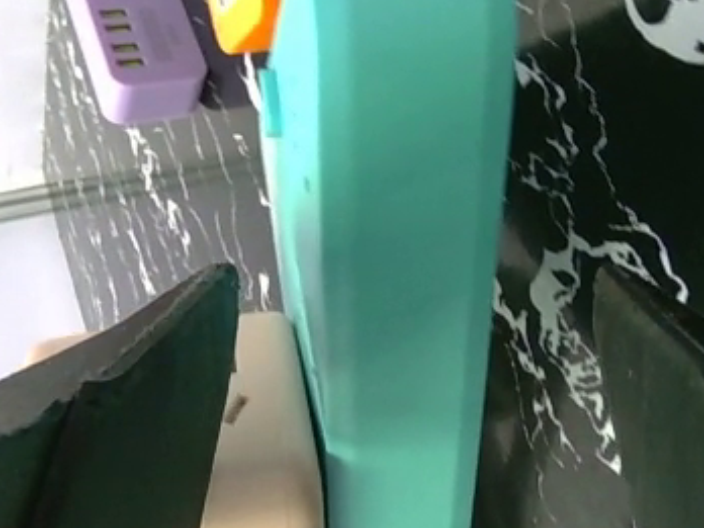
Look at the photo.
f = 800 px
(1) After mirroring the image left-to-right, would the plug located at (251,494) sit to the right or left of the teal socket located at (385,292)?
a: left
b: right
Solution: b
(2) If the plug located at (251,494) were nudged slightly to the right from the camera's view, would the plug located at (251,494) and the teal socket located at (385,292) end up further apart or closer together?
a: closer together
b: further apart
Solution: a
